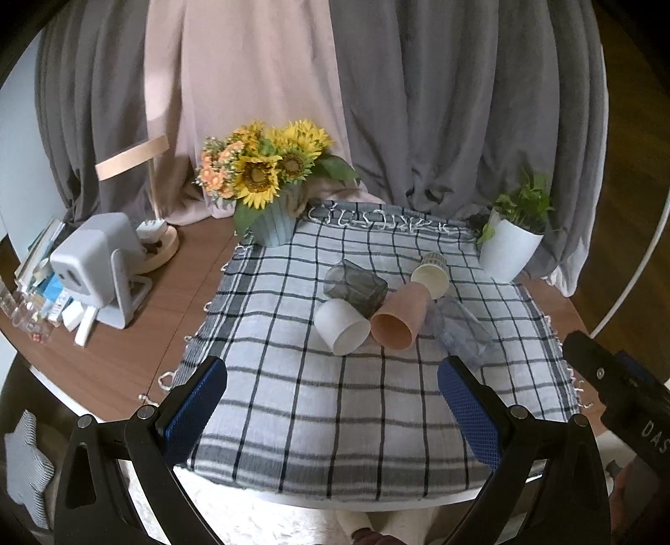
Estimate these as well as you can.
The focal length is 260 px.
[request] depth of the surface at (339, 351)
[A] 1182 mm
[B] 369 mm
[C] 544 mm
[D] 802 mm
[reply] B
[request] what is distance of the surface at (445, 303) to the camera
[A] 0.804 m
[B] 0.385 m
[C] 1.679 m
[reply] B
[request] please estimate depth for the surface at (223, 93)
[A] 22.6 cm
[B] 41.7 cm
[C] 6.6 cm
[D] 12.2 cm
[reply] B
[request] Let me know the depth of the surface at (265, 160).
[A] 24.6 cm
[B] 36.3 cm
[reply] B
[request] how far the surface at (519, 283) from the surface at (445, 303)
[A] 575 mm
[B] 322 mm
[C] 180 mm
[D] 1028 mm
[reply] B
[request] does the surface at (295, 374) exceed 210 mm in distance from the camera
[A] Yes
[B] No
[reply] A
